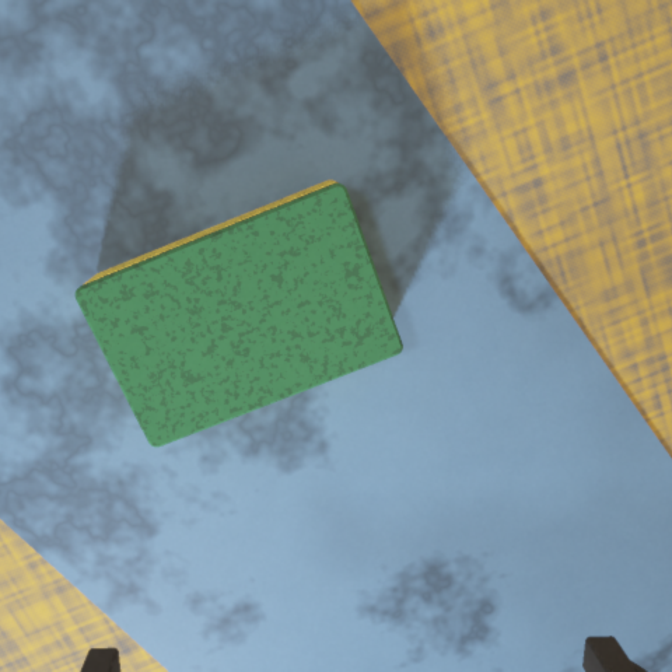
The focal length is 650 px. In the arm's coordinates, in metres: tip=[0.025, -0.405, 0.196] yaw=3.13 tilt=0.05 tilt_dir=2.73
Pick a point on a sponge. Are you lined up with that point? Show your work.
Sponge: pixel (242, 314)
Going straight down, the gripper lands at: (306, 400)
Offset right in the picture ≈ -0.022 m
Offset up in the picture ≈ 0.043 m
Picture right, in the arm's axes = (cos(yaw), sin(yaw)) = (cos(3.13), sin(3.13)) = (-1.000, 0.012)
Picture up, in the arm's axes = (-sin(yaw), cos(yaw)) = (-0.012, -1.000)
Move = offset right × picture right + offset up × picture up = -0.022 × (-1.000, 0.012) + 0.043 × (-0.012, -1.000) = (0.021, -0.043) m
Goal = tip + move = (0.025, -0.405) + (0.021, -0.043) = (0.046, -0.448) m
Length of the move = √(0.021² + (-0.043)²) = 0.048 m
Lined up (within 0.02 m)? 0.048 ≥ 0.02, so no
